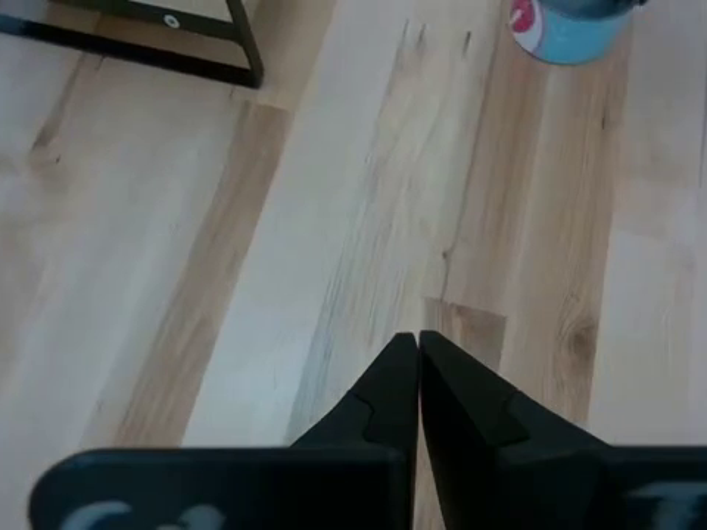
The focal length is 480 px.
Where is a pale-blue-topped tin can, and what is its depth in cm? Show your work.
Pixel: (566, 30)
Edge pixels: (513, 32), (619, 32)
Apparent size = 619 − 513 = 106 px
True size ≈ 5.7 cm
Distance from the camera = focal length × true size ÷ apparent size = 480 × 5.7 ÷ 106 = 25.8 cm
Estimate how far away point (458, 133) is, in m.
0.259
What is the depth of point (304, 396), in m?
0.218
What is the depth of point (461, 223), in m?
0.244
